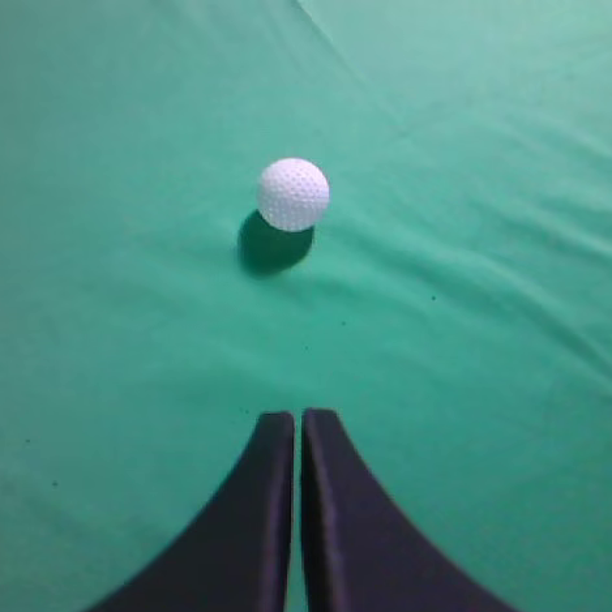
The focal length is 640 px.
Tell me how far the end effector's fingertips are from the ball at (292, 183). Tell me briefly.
The gap from the gripper tips to the ball at (292, 183) is around 9.2 inches.
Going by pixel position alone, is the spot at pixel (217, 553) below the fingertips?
Yes.
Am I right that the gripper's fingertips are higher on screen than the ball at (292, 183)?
No.
